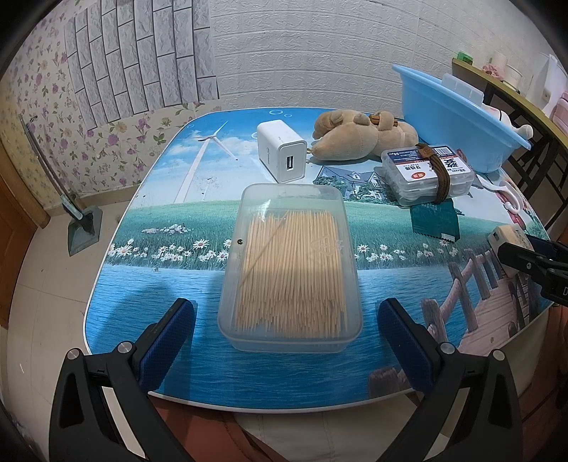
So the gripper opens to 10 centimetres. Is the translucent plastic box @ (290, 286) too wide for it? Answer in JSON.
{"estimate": false}
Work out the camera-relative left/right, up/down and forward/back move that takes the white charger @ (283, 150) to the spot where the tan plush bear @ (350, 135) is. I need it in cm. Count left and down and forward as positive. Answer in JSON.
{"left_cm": -5.8, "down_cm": -2.4, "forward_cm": 1.8}
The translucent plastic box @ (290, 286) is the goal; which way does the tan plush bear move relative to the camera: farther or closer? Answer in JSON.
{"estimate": "closer"}
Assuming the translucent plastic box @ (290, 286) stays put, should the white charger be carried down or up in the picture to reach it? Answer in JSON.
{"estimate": "down"}
